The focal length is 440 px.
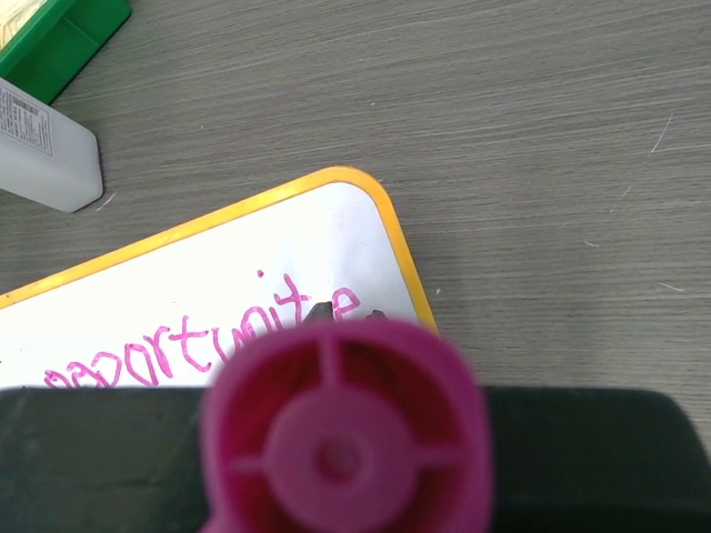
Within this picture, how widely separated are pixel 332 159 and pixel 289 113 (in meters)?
0.060

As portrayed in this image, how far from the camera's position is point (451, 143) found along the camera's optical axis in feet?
0.984

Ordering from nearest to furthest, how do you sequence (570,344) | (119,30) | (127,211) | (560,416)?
(560,416), (570,344), (127,211), (119,30)

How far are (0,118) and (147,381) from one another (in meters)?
0.255

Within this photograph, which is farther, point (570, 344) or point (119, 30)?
point (119, 30)

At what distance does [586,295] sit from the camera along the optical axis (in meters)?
0.253

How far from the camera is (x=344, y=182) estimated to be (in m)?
0.156

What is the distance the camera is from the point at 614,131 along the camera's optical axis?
269mm

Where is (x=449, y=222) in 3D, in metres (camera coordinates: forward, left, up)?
(0.288, -0.061, 0.029)

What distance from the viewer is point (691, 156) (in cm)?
25.3

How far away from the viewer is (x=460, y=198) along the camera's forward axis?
0.289 m

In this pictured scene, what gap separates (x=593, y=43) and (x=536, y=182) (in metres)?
0.104

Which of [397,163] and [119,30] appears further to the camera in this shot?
[119,30]

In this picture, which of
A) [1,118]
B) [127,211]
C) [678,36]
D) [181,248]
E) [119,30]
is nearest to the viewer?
[181,248]

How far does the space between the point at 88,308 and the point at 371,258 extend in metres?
0.127

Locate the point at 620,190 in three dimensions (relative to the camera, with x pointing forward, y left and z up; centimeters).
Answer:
(26.0, -15.9, 4.6)

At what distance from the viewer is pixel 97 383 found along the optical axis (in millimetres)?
204

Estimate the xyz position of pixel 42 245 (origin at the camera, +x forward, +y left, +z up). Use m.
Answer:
(0.399, 0.292, 0.019)

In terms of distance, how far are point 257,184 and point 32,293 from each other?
0.183 meters

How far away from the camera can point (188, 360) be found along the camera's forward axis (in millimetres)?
192

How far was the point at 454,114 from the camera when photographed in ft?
0.997

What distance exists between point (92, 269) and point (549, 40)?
12.24 inches

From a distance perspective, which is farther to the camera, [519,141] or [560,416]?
[519,141]
